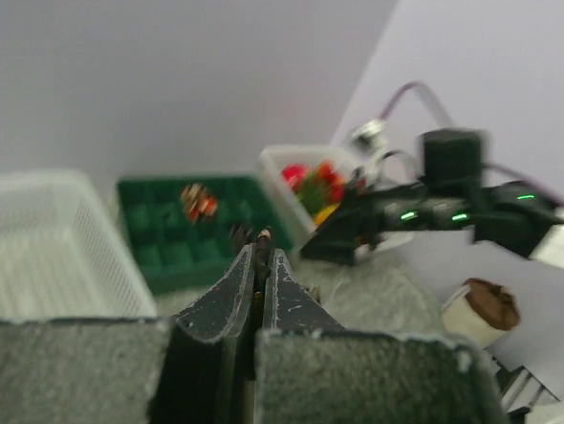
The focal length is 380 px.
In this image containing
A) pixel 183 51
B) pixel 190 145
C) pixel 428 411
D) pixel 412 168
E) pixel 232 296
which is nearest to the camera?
pixel 428 411

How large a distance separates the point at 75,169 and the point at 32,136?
0.336 feet

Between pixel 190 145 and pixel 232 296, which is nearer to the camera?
pixel 232 296

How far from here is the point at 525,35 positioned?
2.247 feet

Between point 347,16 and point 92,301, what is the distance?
746 mm

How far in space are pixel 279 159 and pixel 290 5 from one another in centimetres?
35.4

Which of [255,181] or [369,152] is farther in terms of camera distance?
[255,181]

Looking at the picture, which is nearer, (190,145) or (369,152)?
(369,152)

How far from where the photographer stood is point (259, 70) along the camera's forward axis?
76.7 cm

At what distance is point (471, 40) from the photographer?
29.67 inches

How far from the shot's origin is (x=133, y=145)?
724 millimetres

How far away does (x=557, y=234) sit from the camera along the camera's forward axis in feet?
1.25

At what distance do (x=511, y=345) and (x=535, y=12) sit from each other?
67.0 centimetres

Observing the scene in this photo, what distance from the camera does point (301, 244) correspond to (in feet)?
2.78

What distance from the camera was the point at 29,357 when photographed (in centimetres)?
3.2

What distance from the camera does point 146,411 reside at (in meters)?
0.03

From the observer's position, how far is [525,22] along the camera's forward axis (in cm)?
68.1

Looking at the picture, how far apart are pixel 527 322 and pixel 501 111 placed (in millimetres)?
442

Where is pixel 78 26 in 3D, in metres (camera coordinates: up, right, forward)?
(0.264, -0.289, 0.526)

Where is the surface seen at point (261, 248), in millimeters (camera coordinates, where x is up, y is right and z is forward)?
(-13, -8, 139)

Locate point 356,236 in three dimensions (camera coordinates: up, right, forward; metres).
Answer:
(-0.030, 0.089, 0.451)

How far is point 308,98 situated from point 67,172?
0.55 m

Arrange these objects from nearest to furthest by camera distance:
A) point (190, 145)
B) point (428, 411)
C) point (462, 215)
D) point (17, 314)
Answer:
point (428, 411) < point (462, 215) < point (17, 314) < point (190, 145)
